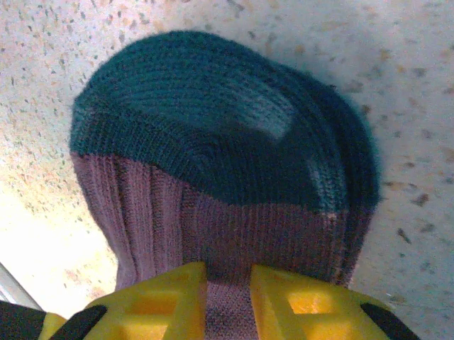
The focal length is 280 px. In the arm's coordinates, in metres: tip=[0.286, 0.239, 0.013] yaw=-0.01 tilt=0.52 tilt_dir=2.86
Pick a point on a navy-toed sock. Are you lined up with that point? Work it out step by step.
Navy-toed sock: pixel (213, 178)
Where the gripper would land: (232, 275)
Gap right in the picture ≈ -0.006 m
Gap up in the picture ≈ 0.035 m
Picture right, in the arm's axes = (cos(yaw), sin(yaw)) = (cos(-0.01), sin(-0.01)) = (1.000, -0.010)
Picture up, in the arm's axes = (-sin(yaw), cos(yaw)) = (0.010, 1.000)
Move = gap right × picture right + gap up × picture up = -0.006 × (1.000, -0.010) + 0.035 × (0.010, 1.000) = (-0.006, 0.035) m
Goal = tip + move = (0.286, 0.239) + (-0.006, 0.035) = (0.280, 0.274) m
Distance to move = √((-0.006)² + 0.035²) = 0.036 m
Lined up (within 0.02 m)? 0.036 ≥ 0.02, so no
